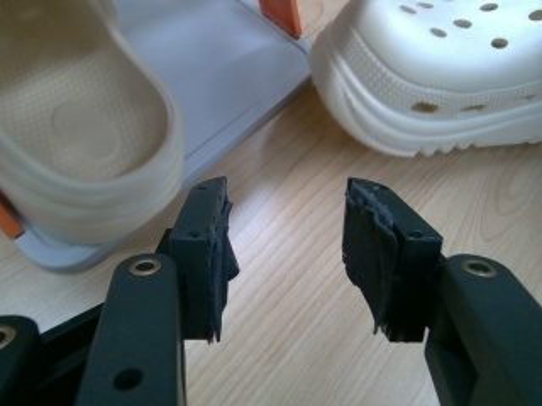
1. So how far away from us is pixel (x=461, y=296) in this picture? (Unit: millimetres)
67 millimetres
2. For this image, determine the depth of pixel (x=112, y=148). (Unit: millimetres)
173 millimetres
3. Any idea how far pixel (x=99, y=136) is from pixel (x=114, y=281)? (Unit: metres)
0.129 metres
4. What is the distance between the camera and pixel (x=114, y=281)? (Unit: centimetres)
6.8 centimetres
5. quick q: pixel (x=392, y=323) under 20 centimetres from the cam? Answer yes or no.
yes
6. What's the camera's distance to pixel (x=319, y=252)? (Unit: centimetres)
22.3 centimetres
